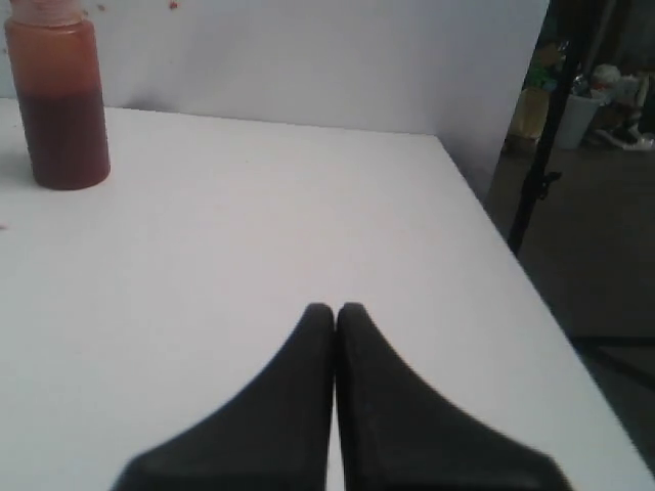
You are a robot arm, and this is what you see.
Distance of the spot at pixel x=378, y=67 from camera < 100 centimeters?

yes

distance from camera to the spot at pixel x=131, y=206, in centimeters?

48.4 centimeters

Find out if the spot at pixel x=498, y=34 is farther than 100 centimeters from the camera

no

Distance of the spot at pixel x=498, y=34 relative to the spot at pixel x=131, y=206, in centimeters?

49.7 centimeters

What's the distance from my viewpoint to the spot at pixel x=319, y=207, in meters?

0.531 meters

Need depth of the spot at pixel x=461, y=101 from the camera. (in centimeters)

70.4 centimeters

